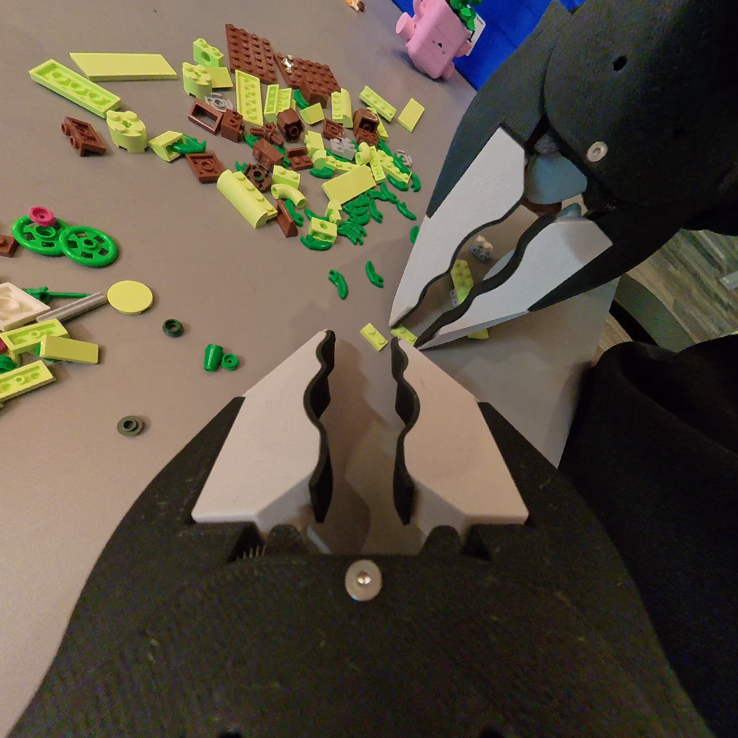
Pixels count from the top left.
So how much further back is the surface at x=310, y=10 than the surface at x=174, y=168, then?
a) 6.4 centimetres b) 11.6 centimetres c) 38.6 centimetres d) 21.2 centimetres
b
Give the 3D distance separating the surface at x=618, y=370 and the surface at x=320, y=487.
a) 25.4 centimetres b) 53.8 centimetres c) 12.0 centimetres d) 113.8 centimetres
a
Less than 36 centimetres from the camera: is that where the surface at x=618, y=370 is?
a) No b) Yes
b
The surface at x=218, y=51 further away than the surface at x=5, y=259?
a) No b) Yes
b
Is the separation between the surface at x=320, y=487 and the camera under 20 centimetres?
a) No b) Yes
b
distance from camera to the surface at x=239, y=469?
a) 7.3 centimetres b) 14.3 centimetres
a
